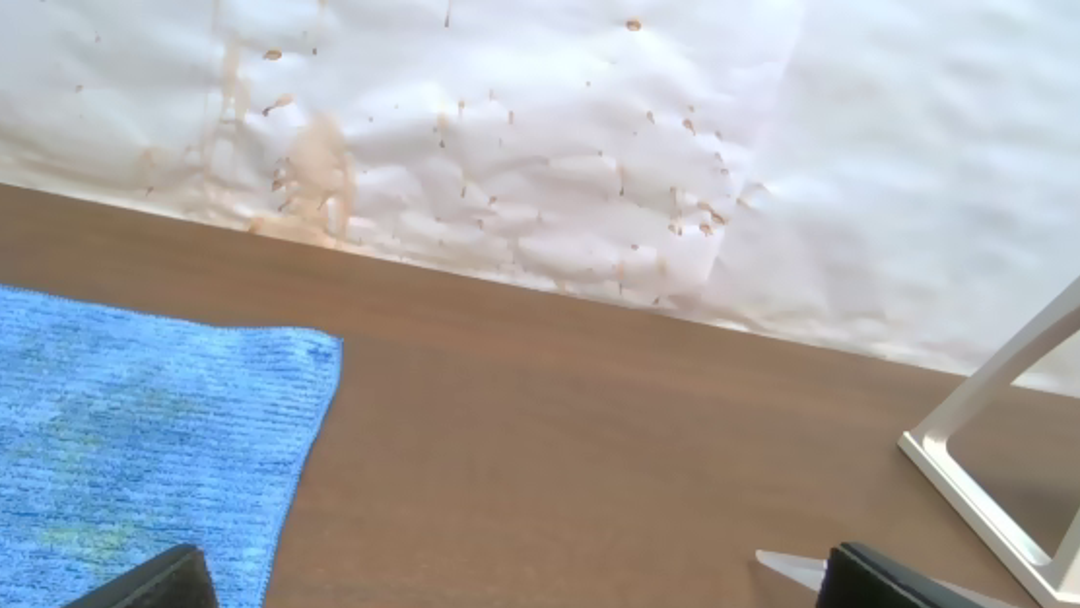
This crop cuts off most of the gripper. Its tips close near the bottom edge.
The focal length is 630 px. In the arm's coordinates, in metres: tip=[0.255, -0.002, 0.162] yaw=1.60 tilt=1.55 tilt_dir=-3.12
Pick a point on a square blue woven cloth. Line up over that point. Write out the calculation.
Square blue woven cloth: at (51, 467)
Where the gripper would land: below the picture
Error right in the picture ~ -0.196 m
Error up in the picture ~ 0.162 m
Picture right, in the arm's axes = (cos(yaw), sin(yaw)) = (cos(1.60), sin(1.60)) = (-0.029, 1.000)
Picture up, in the arm's axes = (-sin(yaw), cos(yaw)) = (-1.000, -0.029)
Move = error right * picture right + error up * picture up = -0.196 * (-0.029, 1.000) + 0.162 * (-1.000, -0.029) = (-0.156, -0.201) m
Target = tip + move = (0.255, -0.002) + (-0.156, -0.201) = (0.099, -0.203) m
Distance to move = sqrt((-0.156)**2 + (-0.201)**2) = 0.254 m
Lined up already (within 0.02 m)? 0.254 >= 0.02, so no
